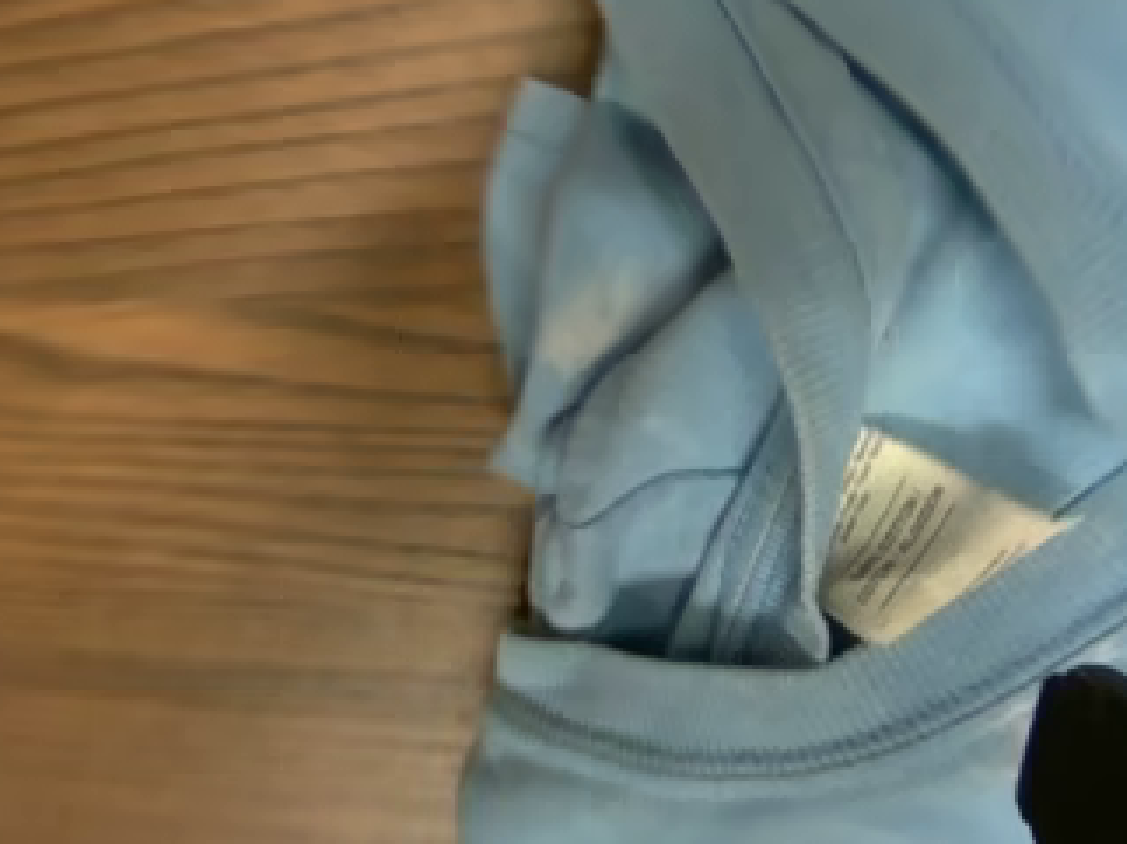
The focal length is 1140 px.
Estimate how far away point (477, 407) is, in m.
0.215
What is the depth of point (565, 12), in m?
0.202
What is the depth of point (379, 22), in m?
0.207
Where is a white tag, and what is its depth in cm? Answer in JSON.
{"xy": [932, 534], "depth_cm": 20.3}
